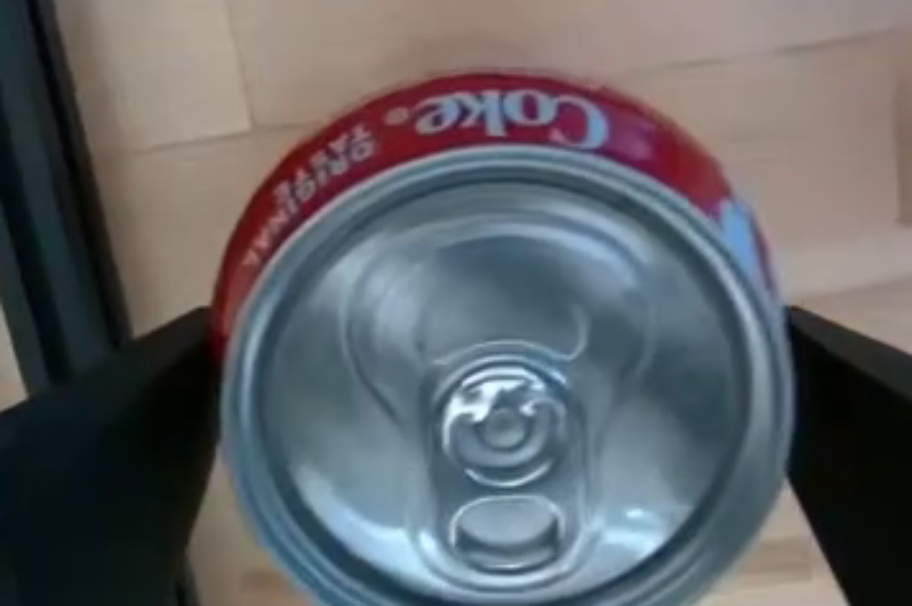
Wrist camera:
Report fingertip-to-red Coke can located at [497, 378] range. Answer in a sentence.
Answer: The gap from the gripper tips to the red Coke can located at [497, 378] is around 0.031 metres.
